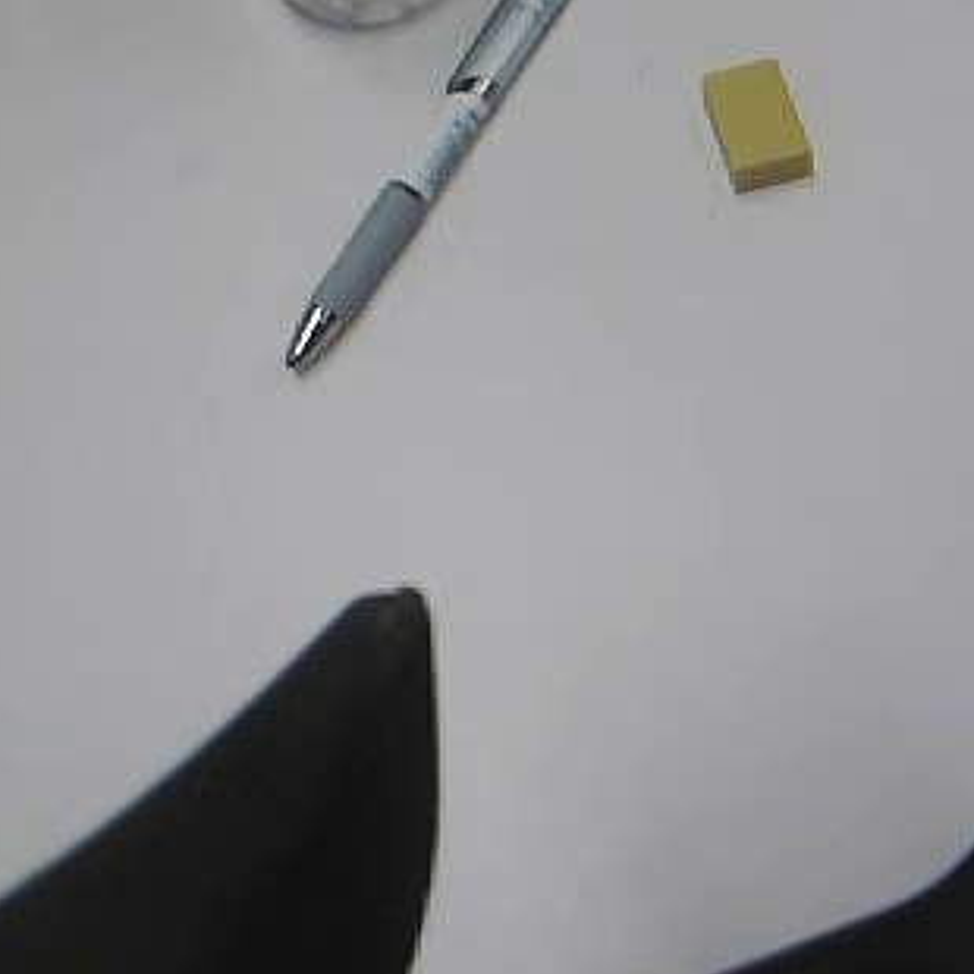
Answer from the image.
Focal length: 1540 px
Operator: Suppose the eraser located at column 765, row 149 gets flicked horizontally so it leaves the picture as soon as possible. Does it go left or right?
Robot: right
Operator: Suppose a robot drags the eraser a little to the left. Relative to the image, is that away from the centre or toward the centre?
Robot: toward the centre
